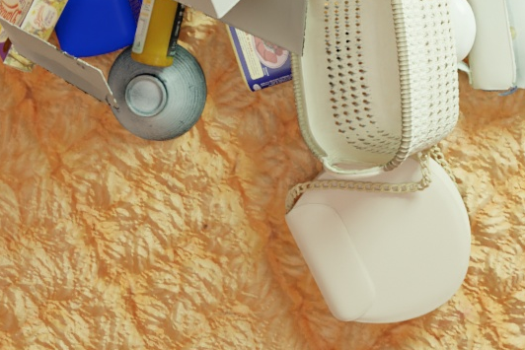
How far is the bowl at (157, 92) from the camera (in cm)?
116.9
